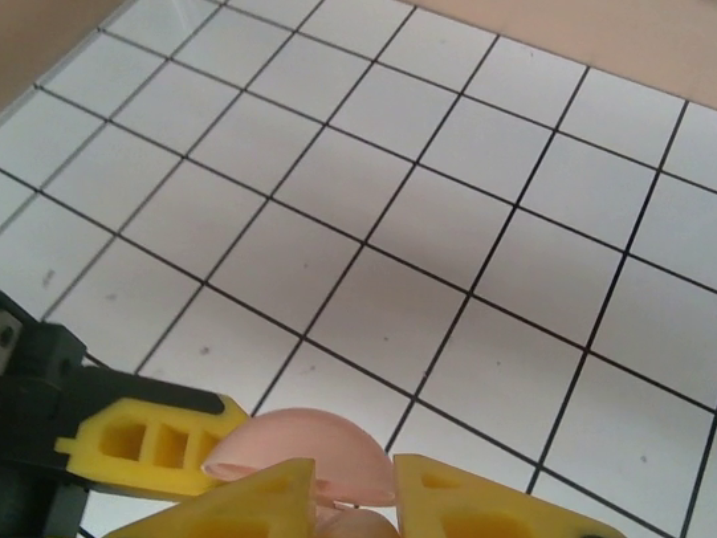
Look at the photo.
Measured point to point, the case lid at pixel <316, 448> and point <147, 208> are forty-three centimetres apart.
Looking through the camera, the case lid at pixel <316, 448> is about ten centimetres away.
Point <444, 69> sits fifty-six centimetres from the camera.
